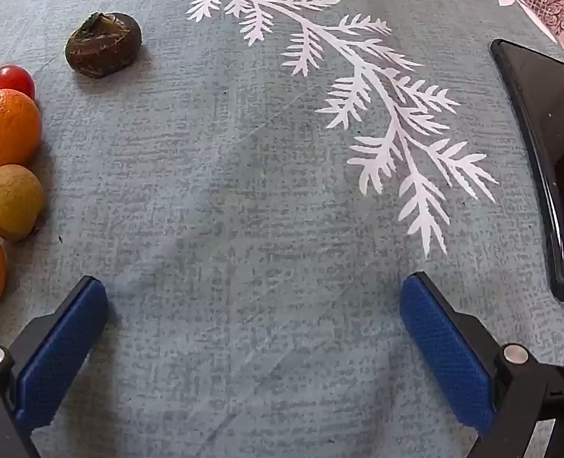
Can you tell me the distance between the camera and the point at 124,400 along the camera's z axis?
9.3cm

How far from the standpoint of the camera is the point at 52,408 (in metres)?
0.066

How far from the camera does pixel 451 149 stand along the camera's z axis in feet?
0.474

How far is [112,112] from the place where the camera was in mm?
146

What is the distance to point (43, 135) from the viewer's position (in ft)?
0.457

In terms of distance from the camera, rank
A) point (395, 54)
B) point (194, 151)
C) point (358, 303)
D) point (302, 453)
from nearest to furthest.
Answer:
point (302, 453) → point (358, 303) → point (194, 151) → point (395, 54)

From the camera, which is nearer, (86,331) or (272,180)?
(86,331)

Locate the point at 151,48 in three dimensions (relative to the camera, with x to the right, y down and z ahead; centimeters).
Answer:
(-6.9, -9.5, 16.7)

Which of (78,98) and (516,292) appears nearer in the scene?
(516,292)

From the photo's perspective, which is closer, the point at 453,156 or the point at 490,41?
the point at 453,156

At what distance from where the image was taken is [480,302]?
0.114 meters

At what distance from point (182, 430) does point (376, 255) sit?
0.083 metres

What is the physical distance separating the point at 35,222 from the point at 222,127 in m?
0.085

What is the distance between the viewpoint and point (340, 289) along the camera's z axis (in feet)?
0.377

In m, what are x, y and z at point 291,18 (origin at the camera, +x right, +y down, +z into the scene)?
(0.007, -0.120, 0.183)

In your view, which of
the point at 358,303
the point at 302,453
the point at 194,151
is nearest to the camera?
the point at 302,453

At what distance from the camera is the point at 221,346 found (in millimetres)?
105

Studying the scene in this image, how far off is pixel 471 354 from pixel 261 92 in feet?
0.433

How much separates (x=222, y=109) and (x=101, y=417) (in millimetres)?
127

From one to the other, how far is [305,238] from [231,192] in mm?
31

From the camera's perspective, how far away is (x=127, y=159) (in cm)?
13.4

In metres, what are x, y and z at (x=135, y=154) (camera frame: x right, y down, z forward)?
(-0.059, -0.029, 0.136)
